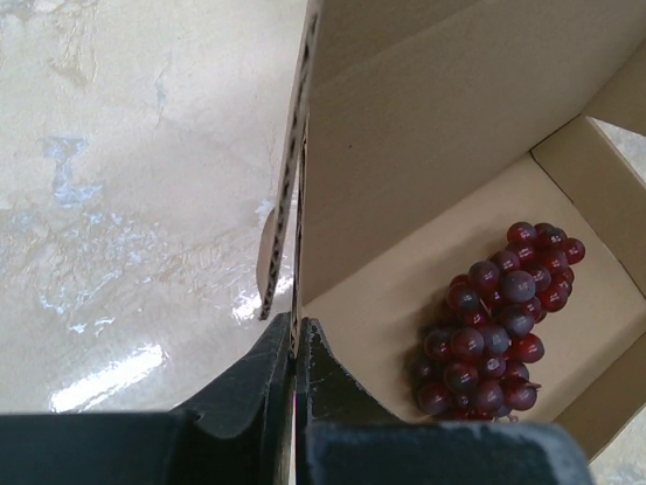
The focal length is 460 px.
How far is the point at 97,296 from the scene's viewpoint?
1.016 ft

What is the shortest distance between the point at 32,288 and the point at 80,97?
14.6 cm

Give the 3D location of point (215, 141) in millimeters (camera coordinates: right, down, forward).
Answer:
(-83, -77, 351)

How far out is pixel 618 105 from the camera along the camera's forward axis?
0.324 metres

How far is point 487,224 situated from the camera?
14.57 inches

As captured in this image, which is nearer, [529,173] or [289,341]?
[289,341]

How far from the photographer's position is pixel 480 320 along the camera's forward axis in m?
0.307

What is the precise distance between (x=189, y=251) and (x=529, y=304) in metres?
0.240

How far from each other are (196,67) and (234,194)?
111mm

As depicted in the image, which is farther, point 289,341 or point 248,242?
point 248,242

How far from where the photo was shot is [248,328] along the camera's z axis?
1.052 feet

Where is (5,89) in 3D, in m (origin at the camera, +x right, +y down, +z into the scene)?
(-0.235, -0.113, 0.335)

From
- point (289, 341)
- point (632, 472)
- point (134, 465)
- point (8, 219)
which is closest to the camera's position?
point (134, 465)

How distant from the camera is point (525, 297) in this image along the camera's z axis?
30.1 centimetres

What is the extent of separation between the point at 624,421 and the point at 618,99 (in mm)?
223

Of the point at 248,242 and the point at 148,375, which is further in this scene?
the point at 248,242

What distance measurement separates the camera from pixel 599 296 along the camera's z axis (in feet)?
1.215

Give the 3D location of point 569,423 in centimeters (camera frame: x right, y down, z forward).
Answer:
(18.0, 13.2, 32.7)

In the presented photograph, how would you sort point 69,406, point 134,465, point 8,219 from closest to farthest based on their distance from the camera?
point 134,465 → point 69,406 → point 8,219

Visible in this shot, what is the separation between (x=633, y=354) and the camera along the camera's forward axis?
0.353 meters

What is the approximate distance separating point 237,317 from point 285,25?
0.812 feet

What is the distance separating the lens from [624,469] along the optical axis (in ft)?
1.111

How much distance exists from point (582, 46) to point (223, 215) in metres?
0.245
